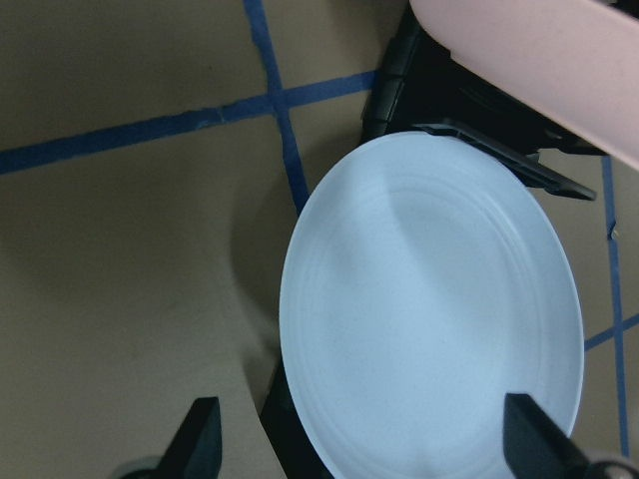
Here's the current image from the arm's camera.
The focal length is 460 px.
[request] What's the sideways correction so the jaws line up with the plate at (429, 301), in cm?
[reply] 5.1 centimetres right or so.
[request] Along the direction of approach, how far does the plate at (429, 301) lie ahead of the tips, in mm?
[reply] It's 112 millimetres.
